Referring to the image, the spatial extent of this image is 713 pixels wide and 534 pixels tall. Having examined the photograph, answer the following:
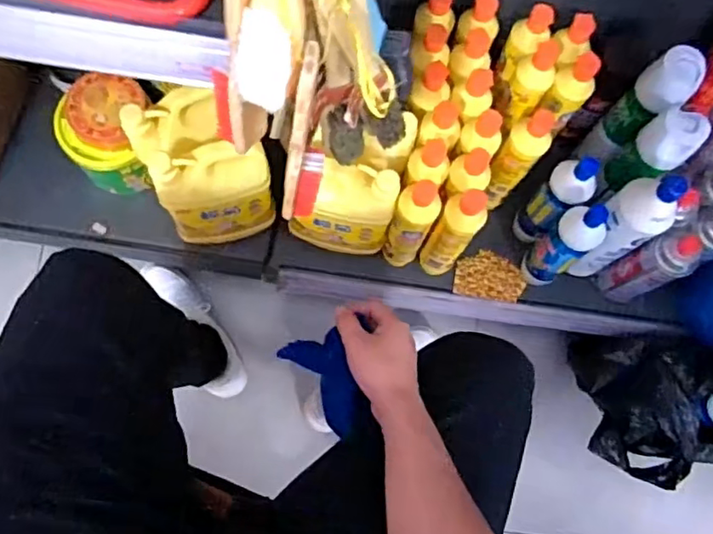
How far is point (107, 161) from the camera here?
86.4cm

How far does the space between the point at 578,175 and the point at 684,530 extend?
92.2 centimetres

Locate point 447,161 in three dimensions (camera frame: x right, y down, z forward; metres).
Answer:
(0.116, -0.130, 0.783)

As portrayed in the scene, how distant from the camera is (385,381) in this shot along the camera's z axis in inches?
19.41

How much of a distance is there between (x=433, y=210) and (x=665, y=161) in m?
0.285

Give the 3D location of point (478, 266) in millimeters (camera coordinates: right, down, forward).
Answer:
(191, 4, 940)

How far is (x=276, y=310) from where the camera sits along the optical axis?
3.392 ft

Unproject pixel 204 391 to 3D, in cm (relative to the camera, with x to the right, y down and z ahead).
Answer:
(-25.3, 21.0, 95.5)

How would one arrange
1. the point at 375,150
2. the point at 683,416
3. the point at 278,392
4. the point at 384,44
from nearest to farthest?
the point at 384,44, the point at 375,150, the point at 683,416, the point at 278,392

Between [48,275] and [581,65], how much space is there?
2.266 feet

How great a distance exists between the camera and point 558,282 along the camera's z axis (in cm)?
96.7

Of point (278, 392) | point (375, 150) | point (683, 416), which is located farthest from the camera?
point (278, 392)

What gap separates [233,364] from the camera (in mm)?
980

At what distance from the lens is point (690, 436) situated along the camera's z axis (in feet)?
2.749

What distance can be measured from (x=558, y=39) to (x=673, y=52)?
0.463ft

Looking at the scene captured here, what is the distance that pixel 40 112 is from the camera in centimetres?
94.3

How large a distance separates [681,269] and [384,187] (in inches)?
15.91

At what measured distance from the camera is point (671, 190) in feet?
2.327

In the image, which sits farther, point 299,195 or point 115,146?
point 115,146

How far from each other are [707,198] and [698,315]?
6.39 inches

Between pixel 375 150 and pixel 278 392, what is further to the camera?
pixel 278 392

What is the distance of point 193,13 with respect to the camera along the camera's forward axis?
0.511 meters

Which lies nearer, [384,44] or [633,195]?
[384,44]
